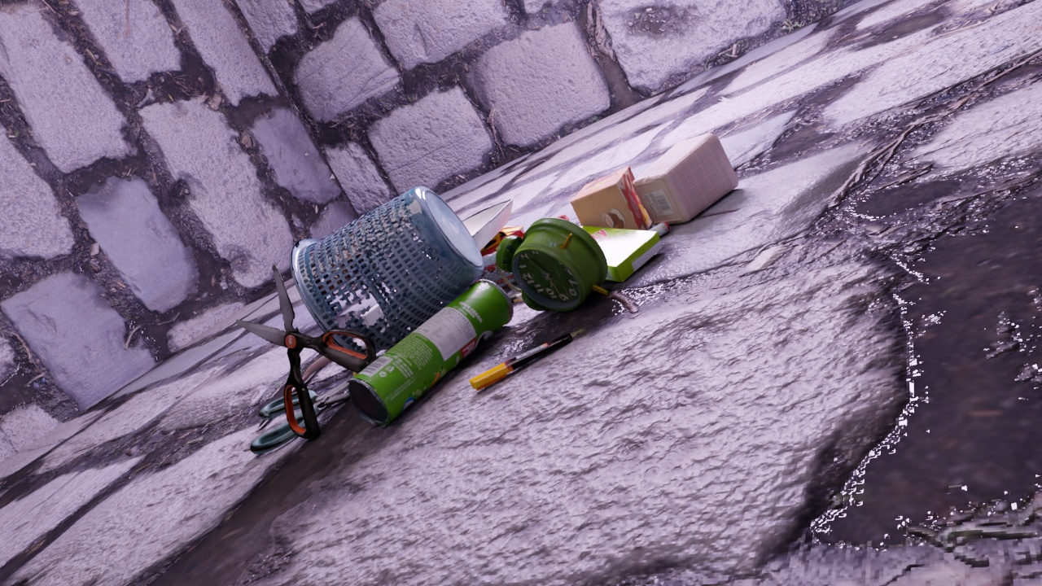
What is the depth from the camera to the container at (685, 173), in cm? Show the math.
Opposite edges: (644, 207), (726, 153)
Real size parallel to the image plane ~ 14.0 cm
Size in the image = sqrt((726 - 644)**2 + (207 - 153)**2) = 98 px
Focal length ~ 750 px
Distance = focal length * real size / size in the image = 750 * 14.0 / 98 = 107.1 cm
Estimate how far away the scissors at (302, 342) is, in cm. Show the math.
Opposite edges: (273, 274), (376, 354)
Real size parallel to the image plane ~ 16.4 cm
Size in the image = sqrt((376 - 273)**2 + (354 - 274)**2) = 130 px
Distance = focal length * real size / size in the image = 750 * 16.4 / 130 = 94.6 cm
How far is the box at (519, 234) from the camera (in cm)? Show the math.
Opposite edges: (563, 213), (510, 289)
Real size parallel to the image plane ~ 14.7 cm
Size in the image = sqrt((563 - 510)**2 + (289 - 213)**2) = 93 px
Distance = focal length * real size / size in the image = 750 * 14.7 / 93 = 118.5 cm
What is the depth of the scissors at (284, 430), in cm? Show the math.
Opposite edges: (257, 454), (344, 387)
Real size parallel to the image plane ~ 15.7 cm
Size in the image = sqrt((344 - 257)**2 + (454 - 387)**2) = 110 px
Distance = focal length * real size / size in the image = 750 * 15.7 / 110 = 107.0 cm
